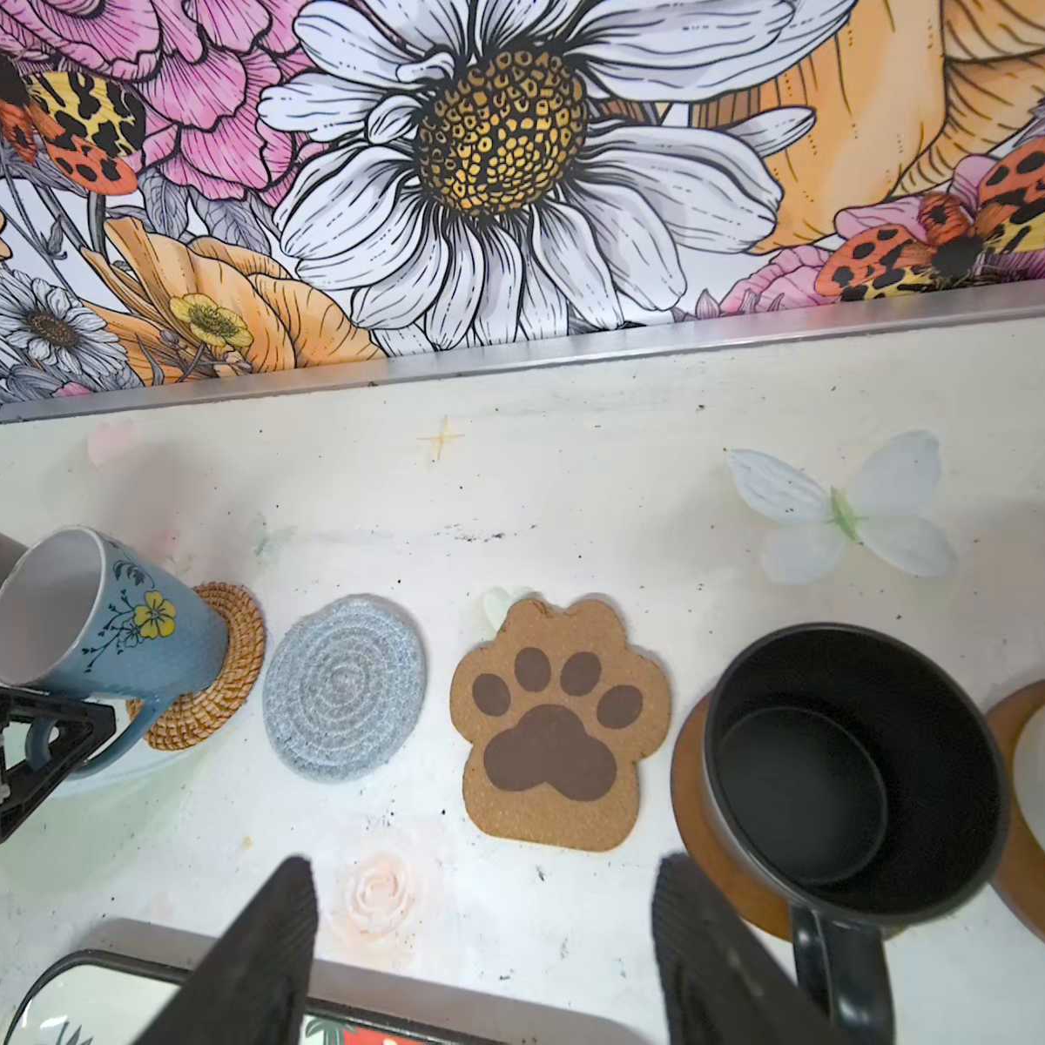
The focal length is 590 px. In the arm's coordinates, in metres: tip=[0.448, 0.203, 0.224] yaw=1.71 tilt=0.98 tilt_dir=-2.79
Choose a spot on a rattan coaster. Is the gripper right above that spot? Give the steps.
Rattan coaster: at (228, 669)
Going straight down, the gripper lands at: (615, 878)
Offset right in the picture ≈ -0.237 m
Offset up in the picture ≈ 0.117 m
Picture right, in the arm's axes = (cos(yaw), sin(yaw)) = (cos(1.71), sin(1.71)) = (-0.139, 0.990)
Picture up, in the arm's axes = (-sin(yaw), cos(yaw)) = (-0.990, -0.139)
Move = offset right × picture right + offset up × picture up = -0.237 × (-0.139, 0.990) + 0.117 × (-0.990, -0.139) = (-0.083, -0.251) m
Goal = tip + move = (0.448, 0.203) + (-0.083, -0.251) = (0.365, -0.048) m
Length of the move = √((-0.083)² + (-0.251)²) = 0.264 m
Lined up (within 0.02 m)? 0.264 ≥ 0.02, so no
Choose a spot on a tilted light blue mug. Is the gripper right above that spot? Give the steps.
Tilted light blue mug: at (117, 623)
Going straight down, the gripper lands at: (615, 878)
Offset right in the picture ≈ -0.224 m
Offset up in the picture ≈ 0.109 m
Picture right, in the arm's axes = (cos(yaw), sin(yaw)) = (cos(1.71), sin(1.71)) = (-0.139, 0.990)
Picture up, in the arm's axes = (-sin(yaw), cos(yaw)) = (-0.990, -0.139)
Move = offset right × picture right + offset up × picture up = -0.224 × (-0.139, 0.990) + 0.109 × (-0.990, -0.139) = (-0.077, -0.237) m
Goal = tip + move = (0.448, 0.203) + (-0.077, -0.237) = (0.371, -0.034) m
Length of the move = √((-0.077)² + (-0.237)²) = 0.249 m
Lined up (within 0.02 m)? 0.249 ≥ 0.02, so no
